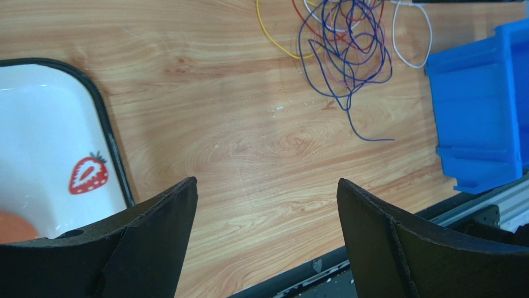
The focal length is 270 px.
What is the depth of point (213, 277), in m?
0.316
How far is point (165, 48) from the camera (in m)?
0.278
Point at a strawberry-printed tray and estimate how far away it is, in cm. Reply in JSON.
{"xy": [65, 188], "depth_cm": 24.8}
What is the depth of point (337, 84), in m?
0.366
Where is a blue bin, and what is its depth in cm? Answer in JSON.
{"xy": [476, 71], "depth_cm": 36.0}
